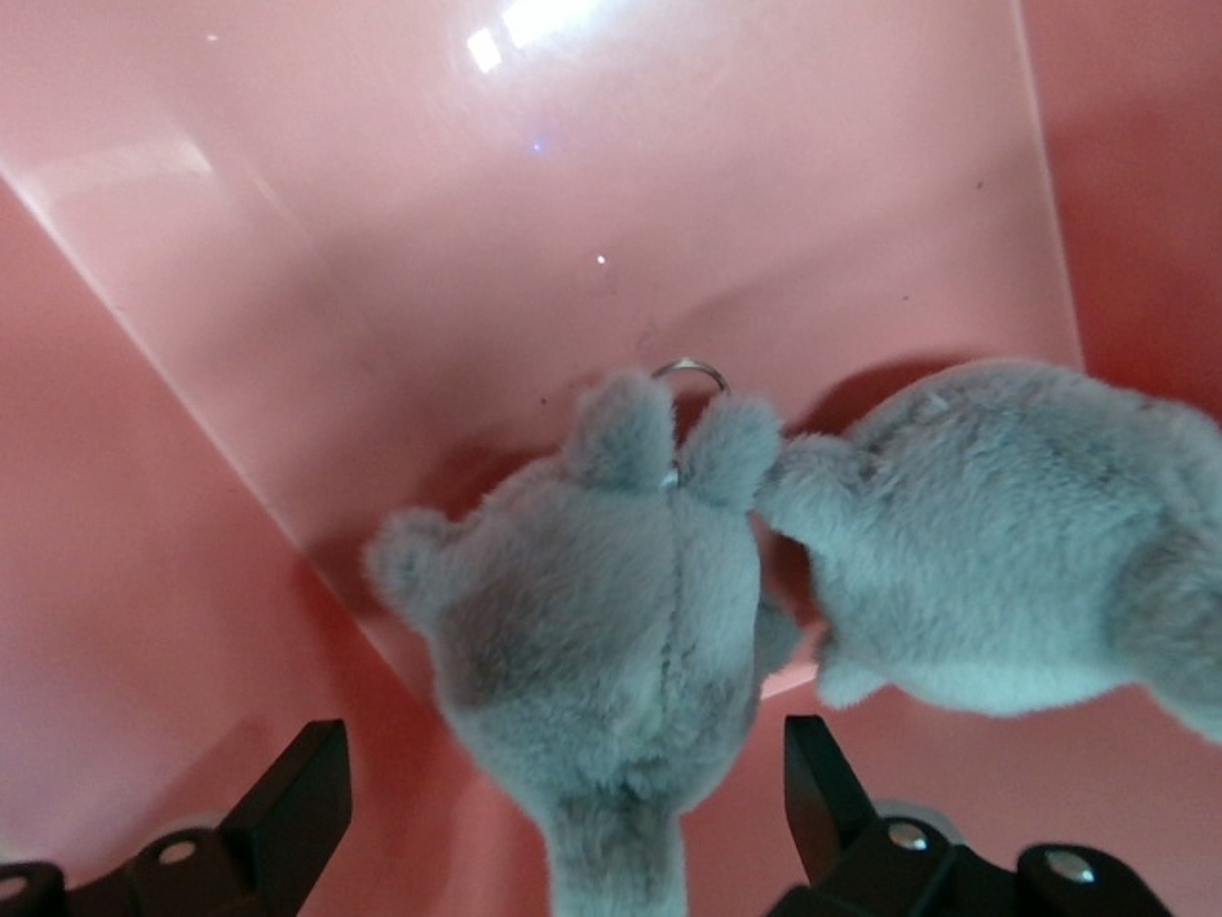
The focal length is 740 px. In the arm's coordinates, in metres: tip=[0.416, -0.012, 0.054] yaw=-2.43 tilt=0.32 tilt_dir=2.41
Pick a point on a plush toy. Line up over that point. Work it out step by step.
Plush toy: at (1012, 530)
Where the gripper would land: (566, 730)
Error right in the image ≈ 0.089 m
Error up in the image ≈ 0.049 m
Image right, in the arm's axes = (cos(yaw), sin(yaw)) = (cos(-2.43), sin(-2.43)) = (-0.757, -0.653)
Image up, in the arm's axes = (-sin(yaw), cos(yaw)) = (0.653, -0.757)
Move = error right × image right + error up × image up = 0.089 × (-0.757, -0.653) + 0.049 × (0.653, -0.757) = (-0.035, -0.095) m
Target = tip + move = (0.416, -0.012) + (-0.035, -0.095) = (0.381, -0.107) m
Length of the move = √((-0.035)² + (-0.095)²) = 0.101 m
Already lined up (within 0.02 m)? 0.101 ≥ 0.02, so no
